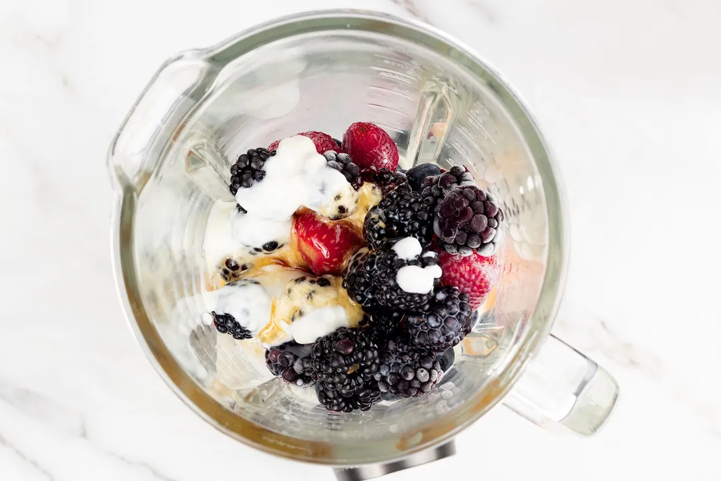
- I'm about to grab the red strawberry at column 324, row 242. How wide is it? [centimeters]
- 2.6 centimetres
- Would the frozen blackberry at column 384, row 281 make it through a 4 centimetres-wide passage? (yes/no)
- yes
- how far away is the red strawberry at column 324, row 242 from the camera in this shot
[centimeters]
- 28.4 centimetres
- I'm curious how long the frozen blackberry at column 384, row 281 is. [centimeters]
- 3.2 centimetres
